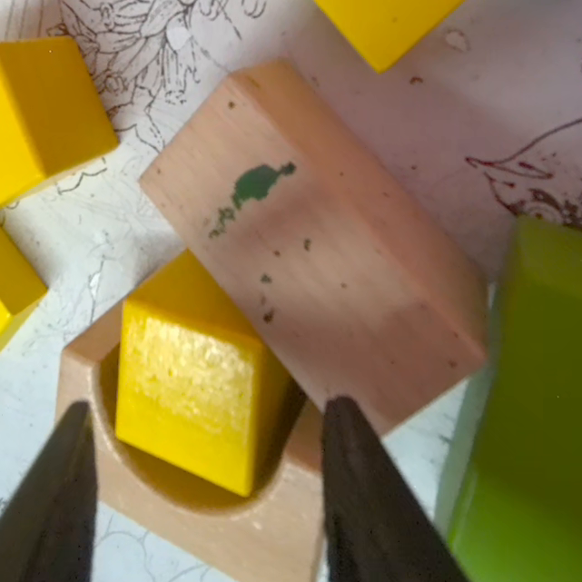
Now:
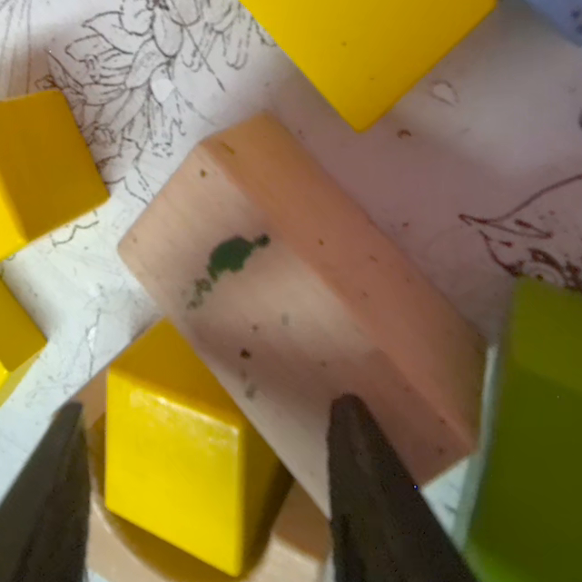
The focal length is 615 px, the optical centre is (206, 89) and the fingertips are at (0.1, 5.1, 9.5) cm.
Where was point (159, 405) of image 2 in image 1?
[175, 332]
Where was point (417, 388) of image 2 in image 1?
[431, 305]
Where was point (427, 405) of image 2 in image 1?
[440, 320]
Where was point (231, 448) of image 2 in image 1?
[246, 371]
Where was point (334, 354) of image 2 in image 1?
[354, 275]
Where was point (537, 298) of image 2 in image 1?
[537, 233]
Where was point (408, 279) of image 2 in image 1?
[416, 216]
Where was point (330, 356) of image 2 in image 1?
[350, 277]
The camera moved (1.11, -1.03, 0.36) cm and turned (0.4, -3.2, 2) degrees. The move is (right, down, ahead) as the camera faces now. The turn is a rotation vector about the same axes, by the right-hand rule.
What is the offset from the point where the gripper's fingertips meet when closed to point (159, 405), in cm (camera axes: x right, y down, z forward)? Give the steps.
In image 1: (175, 332)
Lens distortion: small
Without the rotation = (175, 332) rotated by (-0.4, 3.2, -2) degrees = (218, 337)
Disparity in y = 337 - 405 = -68 px
Pixels from centre = 337 - 89 = 248 px
Depth = (focal length * move down - pixels from centre * move ahead) / disparity = (615 * (-1.03) - 248 * 0.36) / (-68) = (-633.45 - 89.28) / (-68) = -722.73 / (-68) = 10.6 cm
Right of the camera: about -0.8 cm
Down from the camera: about 5.1 cm
Offset = (right, down, depth) - fingertips = (-0.8, 5.1, 10.6) - (0.1, 5.1, 9.5) = (-0.9, 0.0, 1.1) cm
Would closing now pinch that exact spot? maybe
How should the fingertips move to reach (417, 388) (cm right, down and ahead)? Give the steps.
In image 1: (431, 305)
Lens distortion: small
Without the rotation = (431, 305) rotated by (-0.4, 3.2, -2) degrees = (479, 306)
Disparity in y = 306 - 388 = -82 px
Pixels from centre = 306 - 89 = 217 px
Depth = (focal length * move down - pixels from centre * move ahead) / disparity = (615 * (-1.03) - 217 * 0.36) / (-82) = (-633.45 - 78.12) / (-82) = -711.57 / (-82) = 8.7 cm
Right of the camera: about 3.0 cm
Down from the camera: about 3.9 cm
Offset = (right, down, depth) - fingertips = (3.0, 3.9, 8.7) - (0.1, 5.1, 9.5) = (2.9, -1.2, -0.8) cm
Would closing now pinch that exact spot? maybe
